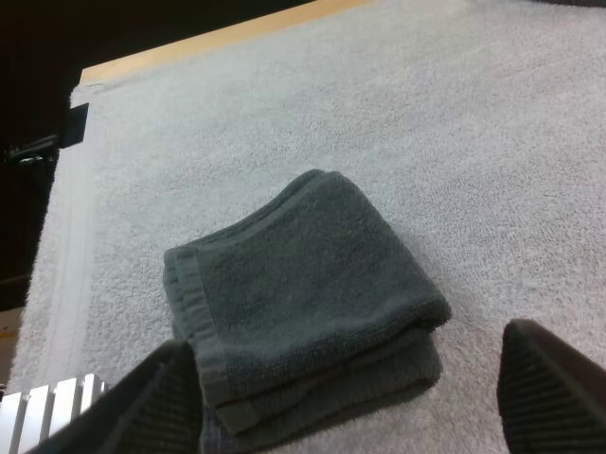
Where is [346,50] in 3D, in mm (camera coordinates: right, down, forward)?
(30, -186, 576)

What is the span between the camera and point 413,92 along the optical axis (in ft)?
1.677

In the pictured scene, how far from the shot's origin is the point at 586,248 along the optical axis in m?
0.374

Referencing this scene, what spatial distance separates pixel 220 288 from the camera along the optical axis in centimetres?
37.0

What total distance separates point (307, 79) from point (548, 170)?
0.807 ft

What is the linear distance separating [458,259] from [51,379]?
0.937ft

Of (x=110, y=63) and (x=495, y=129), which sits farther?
(x=110, y=63)

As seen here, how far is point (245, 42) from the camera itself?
0.626m

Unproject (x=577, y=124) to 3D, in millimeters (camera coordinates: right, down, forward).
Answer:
(200, -87, 446)

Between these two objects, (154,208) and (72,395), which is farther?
(154,208)

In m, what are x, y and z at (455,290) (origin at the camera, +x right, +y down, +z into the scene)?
(0.090, 0.035, 0.372)

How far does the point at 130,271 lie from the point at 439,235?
0.233 meters

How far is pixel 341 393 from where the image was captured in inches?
12.58

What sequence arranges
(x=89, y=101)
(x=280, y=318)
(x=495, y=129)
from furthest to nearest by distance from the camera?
(x=89, y=101)
(x=495, y=129)
(x=280, y=318)

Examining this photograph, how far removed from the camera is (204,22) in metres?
0.828

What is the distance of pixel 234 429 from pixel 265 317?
7.0 cm

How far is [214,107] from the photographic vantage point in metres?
0.560

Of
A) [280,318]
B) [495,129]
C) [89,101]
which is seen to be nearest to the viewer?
[280,318]

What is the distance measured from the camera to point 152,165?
521 millimetres

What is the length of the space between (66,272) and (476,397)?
0.320 m

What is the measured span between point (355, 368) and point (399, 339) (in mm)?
29

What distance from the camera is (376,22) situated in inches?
23.49

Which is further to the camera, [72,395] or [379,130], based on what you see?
[379,130]
